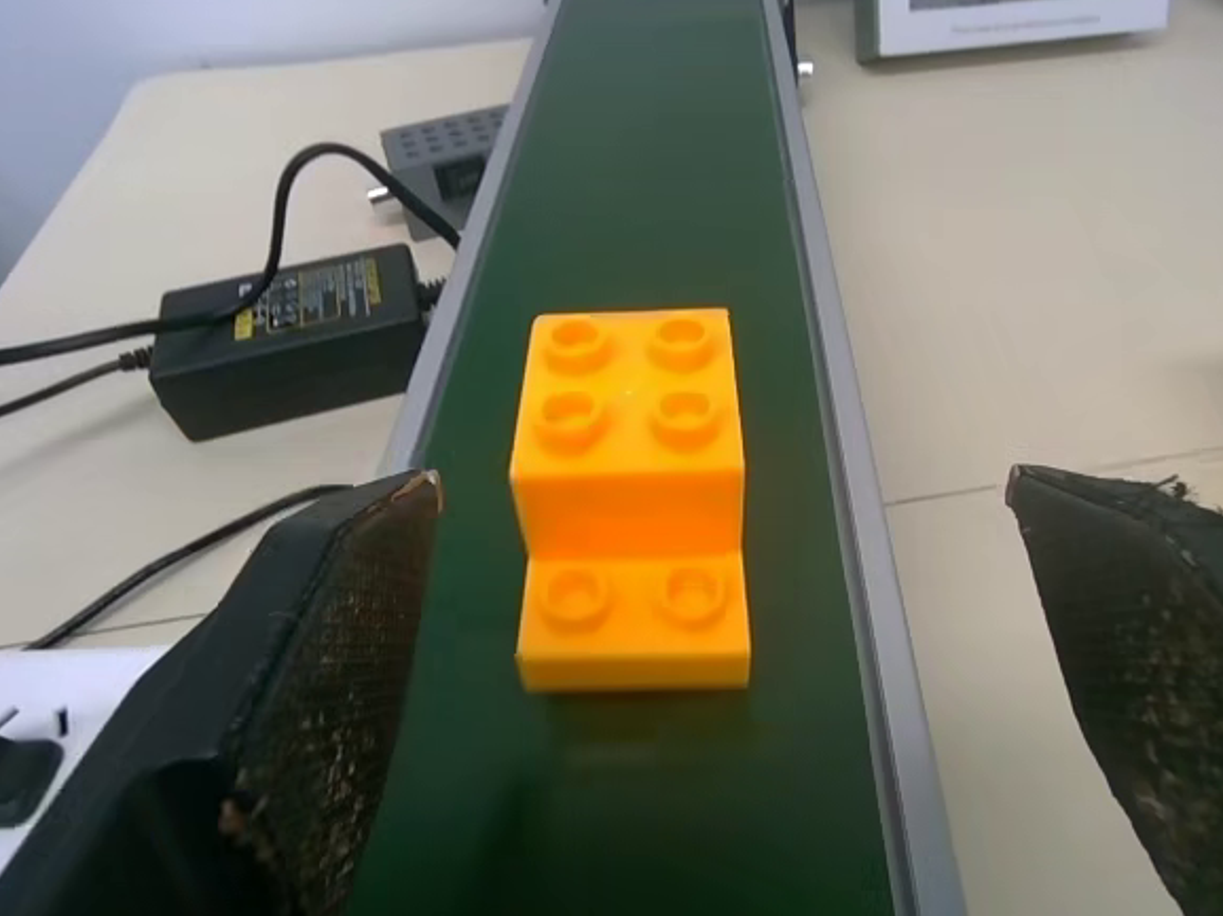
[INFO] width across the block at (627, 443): 3 cm
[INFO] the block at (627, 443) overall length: 6 cm
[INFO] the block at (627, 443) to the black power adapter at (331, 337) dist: 20 cm
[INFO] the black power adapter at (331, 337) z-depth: 28 cm
